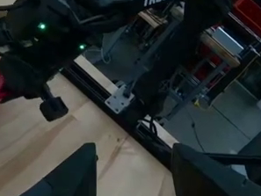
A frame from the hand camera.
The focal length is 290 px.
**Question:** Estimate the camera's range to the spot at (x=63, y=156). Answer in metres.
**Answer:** 0.560 metres.

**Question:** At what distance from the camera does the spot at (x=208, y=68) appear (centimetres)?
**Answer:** 392.6 centimetres.

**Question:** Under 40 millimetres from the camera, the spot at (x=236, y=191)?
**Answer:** Nope.

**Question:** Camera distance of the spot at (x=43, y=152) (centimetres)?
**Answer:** 53.0 centimetres.

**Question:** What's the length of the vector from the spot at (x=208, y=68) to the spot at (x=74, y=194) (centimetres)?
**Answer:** 402.6 centimetres.

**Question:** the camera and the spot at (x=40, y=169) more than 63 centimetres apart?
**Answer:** Nope.

